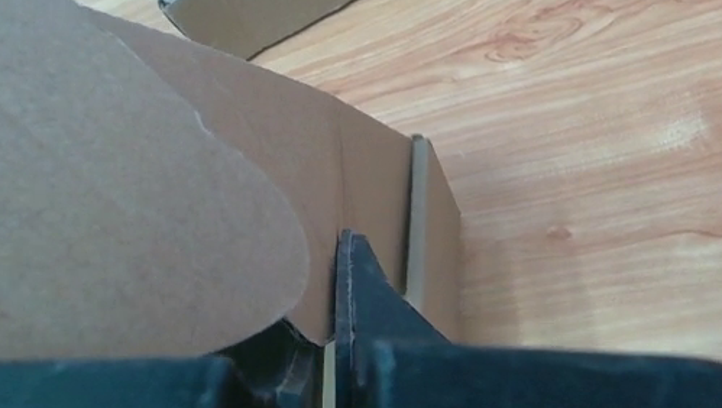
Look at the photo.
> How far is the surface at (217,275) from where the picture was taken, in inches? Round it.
Its depth is about 4 in.
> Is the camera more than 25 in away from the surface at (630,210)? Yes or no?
no
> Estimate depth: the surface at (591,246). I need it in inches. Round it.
The camera is 10 in from the surface at (591,246).
